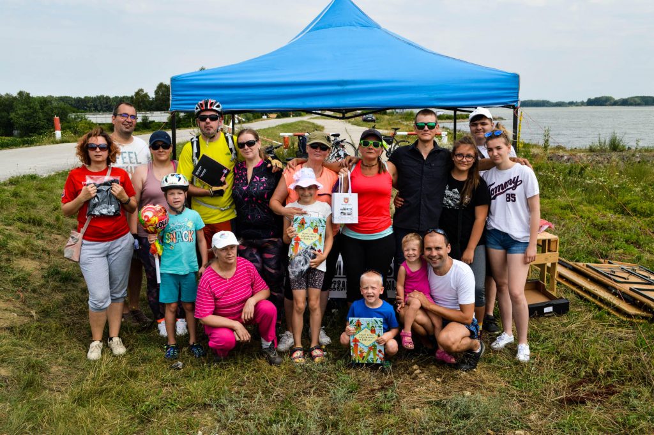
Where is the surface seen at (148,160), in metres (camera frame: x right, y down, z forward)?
(-1.62, -0.52, 4.13)

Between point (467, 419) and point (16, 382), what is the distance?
3.15m

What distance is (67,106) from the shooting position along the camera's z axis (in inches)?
1603

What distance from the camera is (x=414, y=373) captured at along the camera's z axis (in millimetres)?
3479

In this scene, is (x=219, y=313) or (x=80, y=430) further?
(x=219, y=313)

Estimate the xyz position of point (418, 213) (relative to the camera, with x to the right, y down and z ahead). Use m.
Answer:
(0.72, -0.03, 3.61)

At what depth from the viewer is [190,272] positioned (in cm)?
365

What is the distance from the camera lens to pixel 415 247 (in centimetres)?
346

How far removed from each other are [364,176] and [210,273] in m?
1.41

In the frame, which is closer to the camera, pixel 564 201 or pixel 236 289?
pixel 236 289

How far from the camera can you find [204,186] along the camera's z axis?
378 cm

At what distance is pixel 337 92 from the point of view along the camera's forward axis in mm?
4305

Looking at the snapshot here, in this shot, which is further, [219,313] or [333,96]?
[333,96]

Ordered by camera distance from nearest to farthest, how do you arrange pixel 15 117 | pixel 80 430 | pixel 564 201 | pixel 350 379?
pixel 80 430 < pixel 350 379 < pixel 564 201 < pixel 15 117

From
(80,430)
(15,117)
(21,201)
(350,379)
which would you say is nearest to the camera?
(80,430)

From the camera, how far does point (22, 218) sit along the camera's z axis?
20.6 ft

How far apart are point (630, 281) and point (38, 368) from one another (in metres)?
5.59

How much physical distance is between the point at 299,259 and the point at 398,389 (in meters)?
1.19

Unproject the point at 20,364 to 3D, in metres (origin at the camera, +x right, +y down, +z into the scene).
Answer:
(-2.34, 1.12, 3.47)

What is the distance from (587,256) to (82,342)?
602cm

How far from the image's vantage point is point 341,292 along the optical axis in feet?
15.3

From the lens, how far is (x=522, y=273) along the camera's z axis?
3545 millimetres

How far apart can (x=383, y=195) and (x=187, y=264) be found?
165 centimetres
